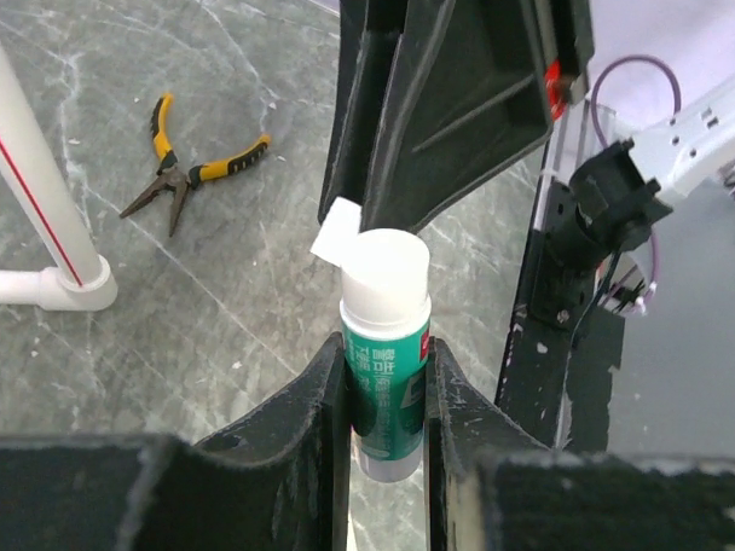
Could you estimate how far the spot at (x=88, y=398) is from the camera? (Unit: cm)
about 40.4 cm
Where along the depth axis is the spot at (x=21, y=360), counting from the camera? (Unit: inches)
about 16.0 in
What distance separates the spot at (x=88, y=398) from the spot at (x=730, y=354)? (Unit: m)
about 0.648 m
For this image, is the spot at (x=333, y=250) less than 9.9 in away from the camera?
yep
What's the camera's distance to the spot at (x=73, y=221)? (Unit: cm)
about 33.5 cm
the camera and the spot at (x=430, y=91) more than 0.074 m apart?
yep
